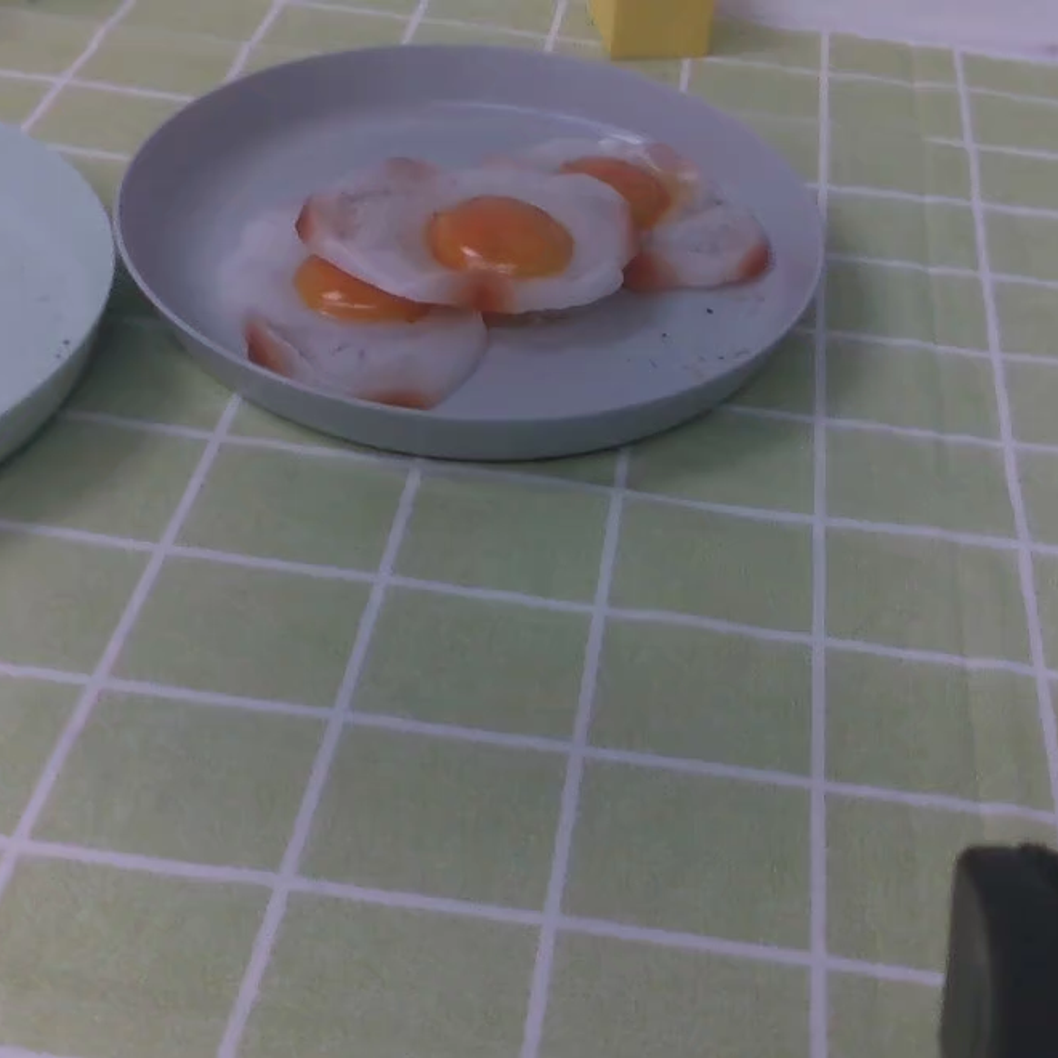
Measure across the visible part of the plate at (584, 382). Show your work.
Physical size ≈ 18.6 cm
Opposite edges: (122, 253), (821, 253)
Size in pixels = 821 − 122 = 699 px
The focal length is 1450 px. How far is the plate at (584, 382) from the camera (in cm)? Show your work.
Depth = focal length × physical size / size in pixels = 1450 × 18.6 / 699 = 38.6 cm
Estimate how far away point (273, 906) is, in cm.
25.4
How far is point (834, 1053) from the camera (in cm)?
24.3
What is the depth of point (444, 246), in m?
0.373
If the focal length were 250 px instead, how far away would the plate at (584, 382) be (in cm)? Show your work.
Depth = focal length × physical size / size in pixels = 250 × 18.6 / 699 = 6.7 cm
